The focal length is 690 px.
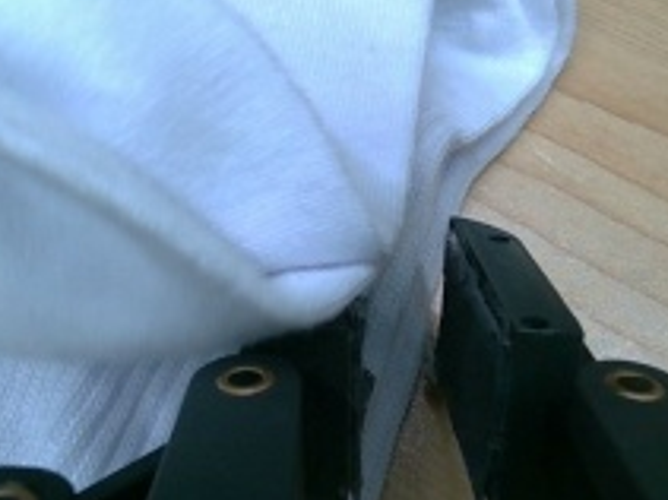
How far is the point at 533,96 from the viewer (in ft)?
0.43

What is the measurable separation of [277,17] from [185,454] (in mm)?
62

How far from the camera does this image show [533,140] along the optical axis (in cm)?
13.0

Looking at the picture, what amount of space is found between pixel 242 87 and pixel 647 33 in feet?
0.34

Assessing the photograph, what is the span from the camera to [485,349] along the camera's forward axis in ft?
0.24

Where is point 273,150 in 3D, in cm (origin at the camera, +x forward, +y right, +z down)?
(7.8, -0.7, -1.1)

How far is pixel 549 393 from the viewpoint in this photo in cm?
6.9

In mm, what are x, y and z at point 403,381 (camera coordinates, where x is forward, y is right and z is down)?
(96, 10, 18)

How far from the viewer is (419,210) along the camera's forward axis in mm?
101

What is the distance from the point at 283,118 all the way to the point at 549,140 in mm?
69

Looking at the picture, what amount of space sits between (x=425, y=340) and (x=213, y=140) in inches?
1.68

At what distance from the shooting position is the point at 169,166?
2.91 inches

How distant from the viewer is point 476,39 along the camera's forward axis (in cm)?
11.2

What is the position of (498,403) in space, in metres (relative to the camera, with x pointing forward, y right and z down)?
(0.070, 0.017, 0.016)

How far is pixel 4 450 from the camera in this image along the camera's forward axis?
0.09m

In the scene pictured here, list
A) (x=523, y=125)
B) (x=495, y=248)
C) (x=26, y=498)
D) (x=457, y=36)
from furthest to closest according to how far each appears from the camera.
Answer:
(x=523, y=125) > (x=457, y=36) > (x=495, y=248) > (x=26, y=498)

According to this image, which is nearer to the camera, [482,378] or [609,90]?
[482,378]

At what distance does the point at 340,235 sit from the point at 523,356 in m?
0.02

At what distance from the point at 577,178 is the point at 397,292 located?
49 millimetres

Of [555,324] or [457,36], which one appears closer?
[555,324]

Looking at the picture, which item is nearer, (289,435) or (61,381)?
(289,435)

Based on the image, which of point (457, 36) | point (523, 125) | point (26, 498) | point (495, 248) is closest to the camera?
point (26, 498)

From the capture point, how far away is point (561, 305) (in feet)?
0.24
